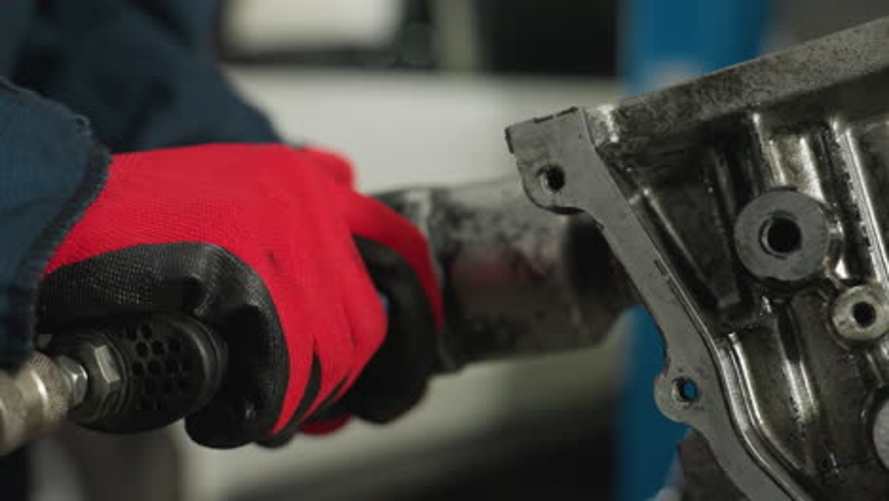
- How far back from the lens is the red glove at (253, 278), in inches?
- 22.4 inches
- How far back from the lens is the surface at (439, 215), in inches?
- 27.1 inches
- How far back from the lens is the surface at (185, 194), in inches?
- 23.2 inches
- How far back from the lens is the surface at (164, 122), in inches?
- 30.9 inches
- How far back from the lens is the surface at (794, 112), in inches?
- 22.3 inches
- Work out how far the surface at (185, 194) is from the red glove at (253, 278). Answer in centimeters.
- 4.7 centimeters
